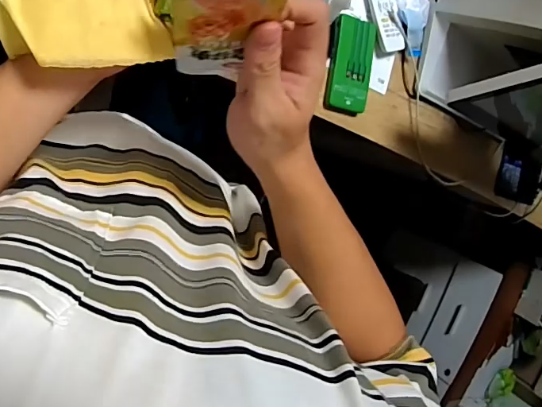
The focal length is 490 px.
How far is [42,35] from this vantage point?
26.3 cm

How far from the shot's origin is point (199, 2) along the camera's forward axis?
0.227m

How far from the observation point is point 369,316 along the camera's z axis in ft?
1.294

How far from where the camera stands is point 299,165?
0.334m

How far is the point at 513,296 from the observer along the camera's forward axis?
1537mm

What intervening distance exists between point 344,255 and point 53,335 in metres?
0.233

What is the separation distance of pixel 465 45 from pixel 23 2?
0.699 meters

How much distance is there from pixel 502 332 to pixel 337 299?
58.25 inches

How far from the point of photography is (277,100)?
0.281 m

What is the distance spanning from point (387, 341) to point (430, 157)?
500mm

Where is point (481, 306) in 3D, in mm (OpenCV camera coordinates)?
(749, 349, 1546)

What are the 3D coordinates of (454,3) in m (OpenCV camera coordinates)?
(0.321, -0.301, 0.709)

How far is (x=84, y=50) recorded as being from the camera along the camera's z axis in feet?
0.912

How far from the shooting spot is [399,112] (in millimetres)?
776

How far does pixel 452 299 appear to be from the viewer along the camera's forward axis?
1.644m

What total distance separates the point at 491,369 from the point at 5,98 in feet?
5.880

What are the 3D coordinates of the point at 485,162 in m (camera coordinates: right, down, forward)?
(0.440, -0.069, 0.913)
